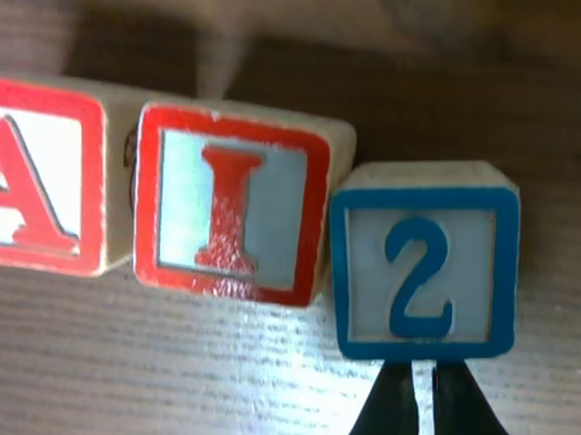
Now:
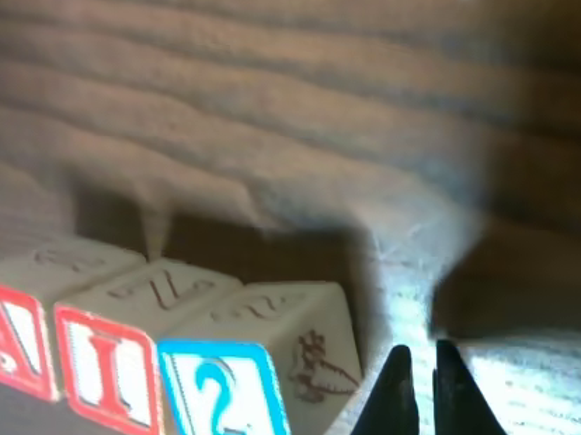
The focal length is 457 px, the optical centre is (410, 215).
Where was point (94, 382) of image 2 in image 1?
[192, 227]
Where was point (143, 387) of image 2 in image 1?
[295, 219]
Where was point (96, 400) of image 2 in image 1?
[188, 257]
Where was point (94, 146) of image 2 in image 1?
out of view
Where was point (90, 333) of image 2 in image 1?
[208, 144]
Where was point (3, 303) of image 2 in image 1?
[16, 113]
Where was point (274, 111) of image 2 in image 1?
out of view
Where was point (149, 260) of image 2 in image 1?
[198, 107]
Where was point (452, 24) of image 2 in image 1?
out of view
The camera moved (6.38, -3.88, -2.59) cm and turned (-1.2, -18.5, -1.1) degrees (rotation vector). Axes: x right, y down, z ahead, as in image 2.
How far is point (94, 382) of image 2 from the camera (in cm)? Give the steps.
Same point in image 1: (192, 227)
Lens distortion: small
Without the rotation = (192, 227) rotated by (1.2, 18.5, 1.1) degrees = (354, 214)
Parallax in x = 354 - 94 = 260 px
Pixels from centre = 354 - 410 = -56 px
Depth = (focal length * move right - pixels from centre * move ahead) / parallax = (457 * 6.38 - (-56) * (-2.59)) / 260 = (2915.66 - 145.04) / 260 = 2770.62 / 260 = 10.7 cm
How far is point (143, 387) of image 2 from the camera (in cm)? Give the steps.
Same point in image 1: (295, 219)
Lens distortion: small
Without the rotation = (295, 219) rotated by (1.2, 18.5, 1.1) degrees = (445, 209)
Parallax in x = 445 - 143 = 302 px
Pixels from centre = 445 - 410 = 35 px
Depth = (focal length * move right - pixels from centre * move ahead) / parallax = (457 * 6.38 - 35 * (-2.59)) / 302 = (2915.66 - (-90.65)) / 302 = 3006.31 / 302 = 10.0 cm
